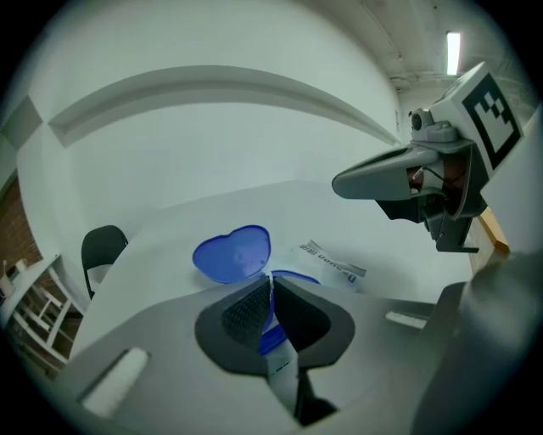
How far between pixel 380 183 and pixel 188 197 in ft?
2.658

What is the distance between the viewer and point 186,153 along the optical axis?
1.914ft

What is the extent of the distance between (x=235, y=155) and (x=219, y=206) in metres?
0.378

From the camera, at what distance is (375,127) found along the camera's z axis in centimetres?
140.3

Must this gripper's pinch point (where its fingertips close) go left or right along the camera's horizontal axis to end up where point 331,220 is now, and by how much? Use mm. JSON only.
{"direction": "right", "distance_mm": 151}

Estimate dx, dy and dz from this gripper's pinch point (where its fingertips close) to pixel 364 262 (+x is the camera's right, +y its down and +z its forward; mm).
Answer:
(146, 25, 67)

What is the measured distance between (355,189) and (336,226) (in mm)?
206

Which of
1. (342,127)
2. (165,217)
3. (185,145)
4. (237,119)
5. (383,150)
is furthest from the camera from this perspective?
(383,150)

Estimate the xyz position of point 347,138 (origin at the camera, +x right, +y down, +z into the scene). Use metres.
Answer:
(0.836, -0.837, 1.158)

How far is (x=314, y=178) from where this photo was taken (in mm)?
1085

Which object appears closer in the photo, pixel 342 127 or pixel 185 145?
pixel 185 145

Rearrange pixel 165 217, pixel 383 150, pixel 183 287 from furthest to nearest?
pixel 383 150
pixel 165 217
pixel 183 287

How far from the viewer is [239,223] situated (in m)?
0.352

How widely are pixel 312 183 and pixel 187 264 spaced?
2.510 ft

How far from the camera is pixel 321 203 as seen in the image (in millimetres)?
447

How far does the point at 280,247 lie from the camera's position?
23.7 centimetres

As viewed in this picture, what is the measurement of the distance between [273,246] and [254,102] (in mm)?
882

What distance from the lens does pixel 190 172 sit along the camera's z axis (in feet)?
2.053

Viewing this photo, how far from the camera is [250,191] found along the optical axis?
71.0cm

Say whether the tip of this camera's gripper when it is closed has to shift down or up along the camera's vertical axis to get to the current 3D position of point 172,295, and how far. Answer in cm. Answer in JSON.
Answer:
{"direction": "down", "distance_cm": 6.3}

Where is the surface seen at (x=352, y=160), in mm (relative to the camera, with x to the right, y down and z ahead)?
(970, -648, 1309)

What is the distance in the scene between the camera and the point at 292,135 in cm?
85.3

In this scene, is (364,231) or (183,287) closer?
(183,287)

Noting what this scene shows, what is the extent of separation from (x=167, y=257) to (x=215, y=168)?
0.598 m

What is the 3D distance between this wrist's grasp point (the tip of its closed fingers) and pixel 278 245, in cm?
13.4

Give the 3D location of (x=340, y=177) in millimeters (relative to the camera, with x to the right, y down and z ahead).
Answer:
(69, -37, 116)

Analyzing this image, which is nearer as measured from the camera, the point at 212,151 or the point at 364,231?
the point at 364,231
